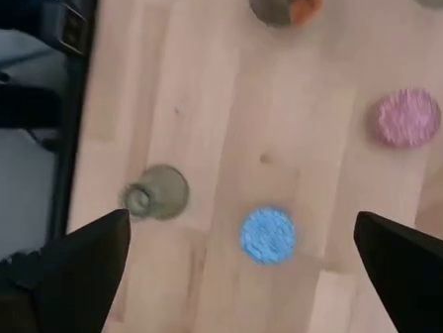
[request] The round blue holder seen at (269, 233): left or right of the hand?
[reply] right
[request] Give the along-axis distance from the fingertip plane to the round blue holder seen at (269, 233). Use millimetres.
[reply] 211 millimetres
